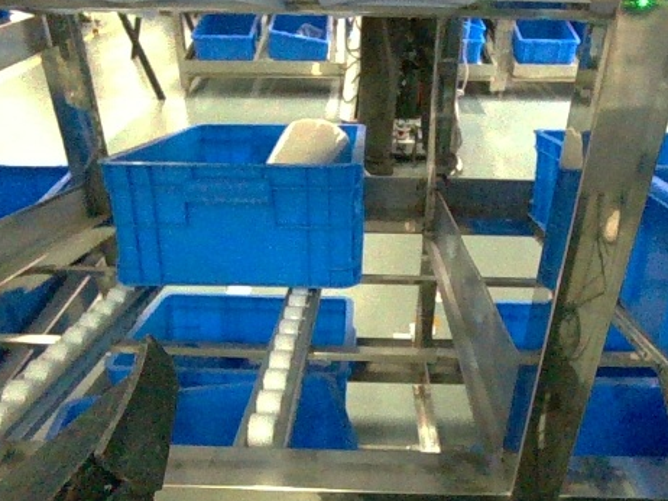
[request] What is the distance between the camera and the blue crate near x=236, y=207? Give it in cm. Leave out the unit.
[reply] 71.4
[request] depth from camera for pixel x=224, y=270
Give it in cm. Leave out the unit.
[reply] 74.9
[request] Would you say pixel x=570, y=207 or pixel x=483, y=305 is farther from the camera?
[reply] pixel x=483, y=305
